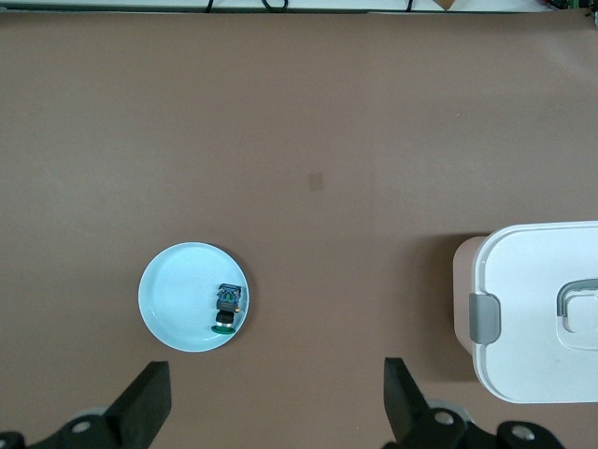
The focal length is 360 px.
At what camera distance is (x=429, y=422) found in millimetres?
102

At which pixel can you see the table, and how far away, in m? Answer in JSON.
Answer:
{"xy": [276, 398], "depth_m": 0.620}

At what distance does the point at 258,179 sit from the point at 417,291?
12.98 inches

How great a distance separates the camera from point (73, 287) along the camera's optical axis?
618 mm

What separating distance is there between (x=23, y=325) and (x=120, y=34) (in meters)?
0.53

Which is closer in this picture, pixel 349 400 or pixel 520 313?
pixel 520 313

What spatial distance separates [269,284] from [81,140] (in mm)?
403

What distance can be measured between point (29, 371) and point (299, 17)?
2.503ft

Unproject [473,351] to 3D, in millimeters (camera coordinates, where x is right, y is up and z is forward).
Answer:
(230, -164, 482)

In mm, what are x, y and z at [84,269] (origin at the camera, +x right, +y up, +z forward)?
(-373, -71, 617)

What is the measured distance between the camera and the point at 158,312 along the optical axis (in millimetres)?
612

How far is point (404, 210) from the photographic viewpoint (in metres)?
0.61

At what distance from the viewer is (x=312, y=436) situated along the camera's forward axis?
0.62 meters

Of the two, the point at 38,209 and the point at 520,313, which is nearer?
the point at 520,313

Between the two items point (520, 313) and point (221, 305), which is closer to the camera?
point (520, 313)

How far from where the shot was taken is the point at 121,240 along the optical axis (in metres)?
0.62

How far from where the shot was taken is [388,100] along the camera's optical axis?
60.8 cm

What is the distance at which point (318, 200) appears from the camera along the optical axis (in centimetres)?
61.2
